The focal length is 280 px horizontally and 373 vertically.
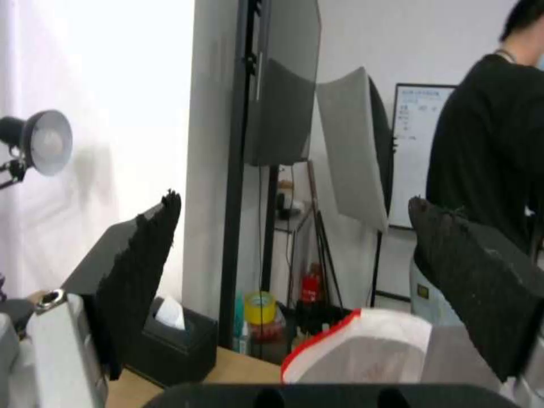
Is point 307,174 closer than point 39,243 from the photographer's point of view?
No

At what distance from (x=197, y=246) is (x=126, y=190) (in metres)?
0.26

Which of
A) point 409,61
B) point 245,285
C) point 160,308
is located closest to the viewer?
point 160,308

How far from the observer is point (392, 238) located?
3.03m

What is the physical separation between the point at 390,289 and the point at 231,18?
9.457 feet

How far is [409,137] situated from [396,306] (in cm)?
136.1

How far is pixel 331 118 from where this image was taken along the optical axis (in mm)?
1879

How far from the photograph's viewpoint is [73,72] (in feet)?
2.85

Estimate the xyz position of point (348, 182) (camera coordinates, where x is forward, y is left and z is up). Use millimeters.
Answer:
(1907, -523, 106)

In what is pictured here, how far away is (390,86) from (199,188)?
279.3cm

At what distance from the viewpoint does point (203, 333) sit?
2.183 feet

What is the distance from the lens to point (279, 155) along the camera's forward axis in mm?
1046

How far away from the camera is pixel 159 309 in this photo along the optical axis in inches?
28.29

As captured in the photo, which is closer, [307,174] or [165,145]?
[165,145]

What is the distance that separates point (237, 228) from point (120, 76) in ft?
1.61

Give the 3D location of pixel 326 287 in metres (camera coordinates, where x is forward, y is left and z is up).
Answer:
(2.895, -0.562, -0.667)

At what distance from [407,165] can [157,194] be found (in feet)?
8.62

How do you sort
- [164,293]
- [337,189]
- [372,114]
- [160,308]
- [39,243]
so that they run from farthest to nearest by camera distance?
[337,189] > [372,114] > [39,243] > [164,293] > [160,308]

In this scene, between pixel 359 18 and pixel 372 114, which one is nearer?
pixel 372 114

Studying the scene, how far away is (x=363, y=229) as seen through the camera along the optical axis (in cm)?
309.5

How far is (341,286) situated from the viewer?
3.20m

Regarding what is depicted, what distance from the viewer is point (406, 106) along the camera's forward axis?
8.549 feet

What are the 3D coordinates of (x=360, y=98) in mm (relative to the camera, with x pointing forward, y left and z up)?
(1529, -487, 438)
